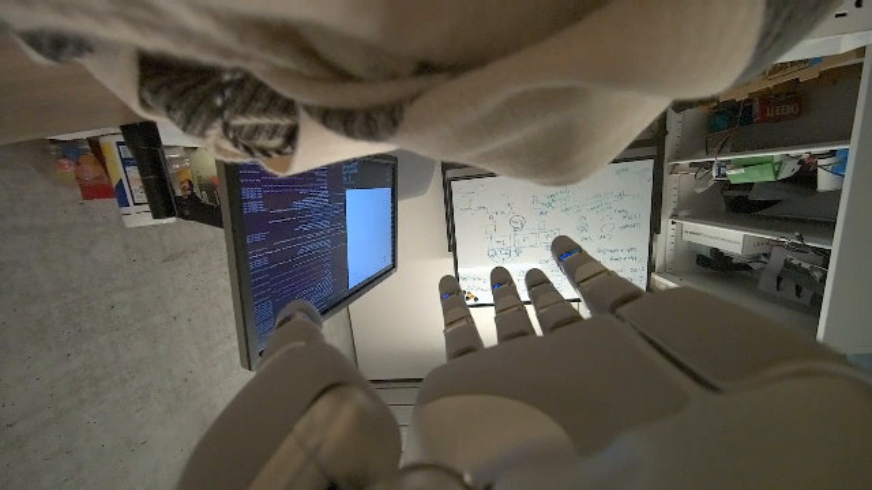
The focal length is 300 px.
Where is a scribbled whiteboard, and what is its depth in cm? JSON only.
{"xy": [547, 217], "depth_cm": 183.0}
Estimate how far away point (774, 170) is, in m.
1.183
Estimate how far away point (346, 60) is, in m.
0.062
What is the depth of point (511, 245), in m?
1.899
